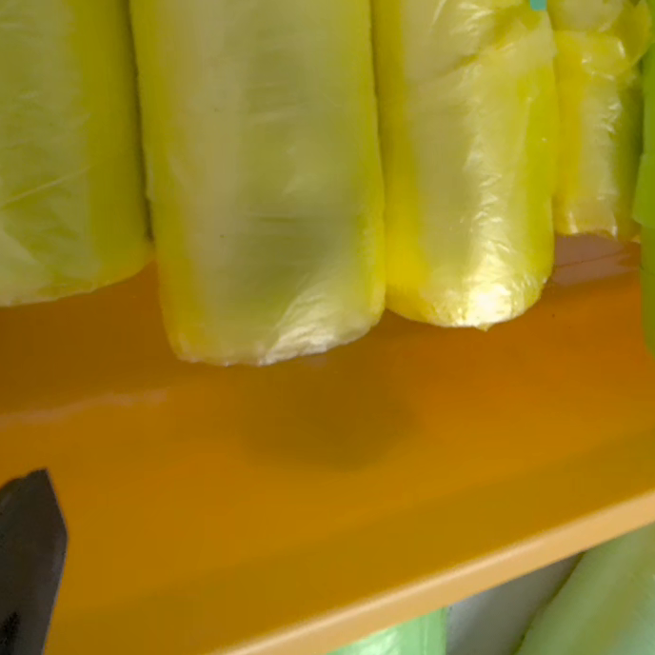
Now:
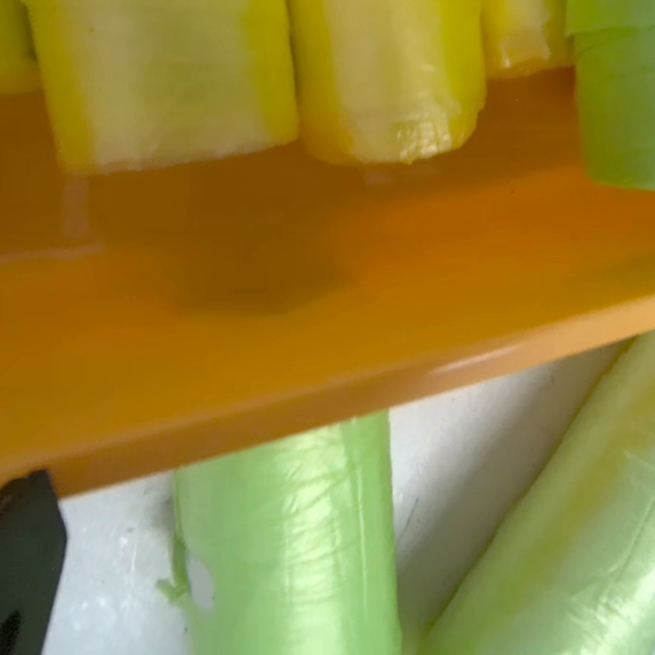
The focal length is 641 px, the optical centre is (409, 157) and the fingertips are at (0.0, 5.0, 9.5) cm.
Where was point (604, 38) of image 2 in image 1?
out of view
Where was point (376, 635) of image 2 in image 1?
out of view
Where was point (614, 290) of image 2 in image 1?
out of view
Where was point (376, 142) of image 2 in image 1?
[455, 310]
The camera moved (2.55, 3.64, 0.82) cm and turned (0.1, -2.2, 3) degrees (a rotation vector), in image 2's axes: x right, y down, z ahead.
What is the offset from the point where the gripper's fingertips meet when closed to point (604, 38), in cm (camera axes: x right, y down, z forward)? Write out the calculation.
Match in image 1: out of view, so can't triangulate
Depth ≈ 12.8 cm
Right of the camera ≈ 3.9 cm
Down from the camera ≈ -2.2 cm
From the fingertips = (right, down, depth) - fingertips = (3.9, -2.2, 12.8) - (0.0, 5.0, 9.5) = (3.9, -7.2, 3.3) cm
Would the fingertips close on that exact spot? no
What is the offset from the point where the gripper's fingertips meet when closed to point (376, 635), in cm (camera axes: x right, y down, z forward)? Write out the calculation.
Match in image 1: out of view, so can't triangulate
Depth ≈ 15.1 cm
Right of the camera ≈ -0.8 cm
Down from the camera ≈ 10.6 cm
From the fingertips = (right, down, depth) - fingertips = (-0.8, 10.6, 15.1) - (0.0, 5.0, 9.5) = (-0.8, 5.6, 5.6) cm
Would the fingertips close on that exact spot? no
